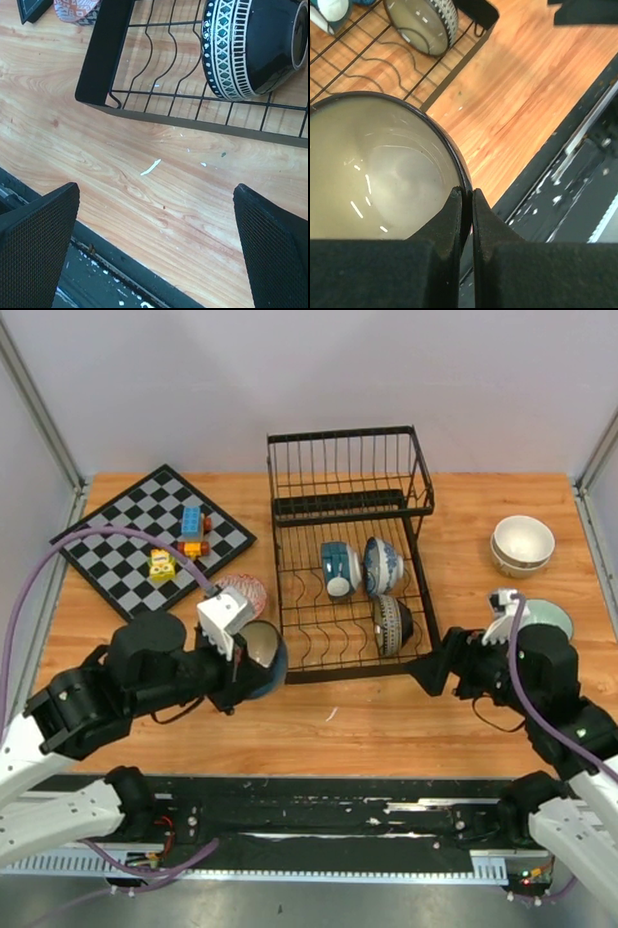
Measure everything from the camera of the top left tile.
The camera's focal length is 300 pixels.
**Question:** Between pixel (28,59) and the patterned bowl at (252,40), which is at greater depth?
**Answer:** pixel (28,59)

**Question:** what is distance between the patterned bowl at (252,40) and pixel (255,43)
(Unit: centimeters)
**Answer:** 0.3

**Question:** closer to camera: pixel (255,43) or pixel (132,58)?
**Answer:** pixel (255,43)

**Question:** How distant is pixel (153,164) from pixel (188,144) (centimeters)?
**Answer:** 5.3

**Question:** Please determine how far apart pixel (68,199) and pixel (58,126) are. (Unit: centimeters)
**Answer:** 38.1

